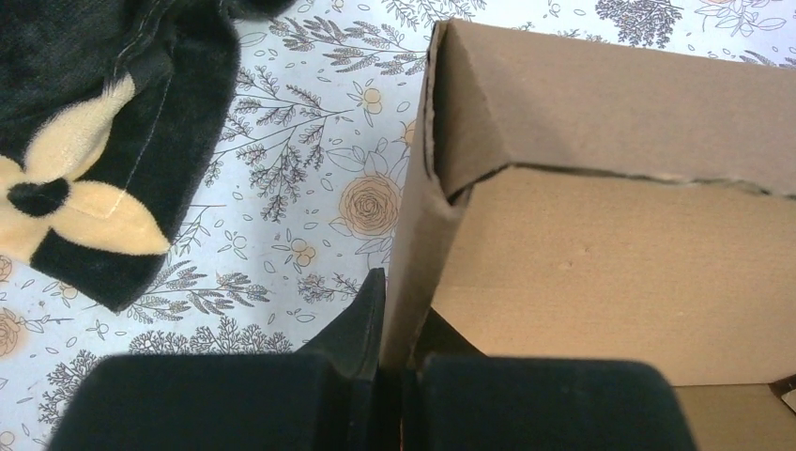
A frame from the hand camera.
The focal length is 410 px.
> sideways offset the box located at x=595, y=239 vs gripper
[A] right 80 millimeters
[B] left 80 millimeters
A
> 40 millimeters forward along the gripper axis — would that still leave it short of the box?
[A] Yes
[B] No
B
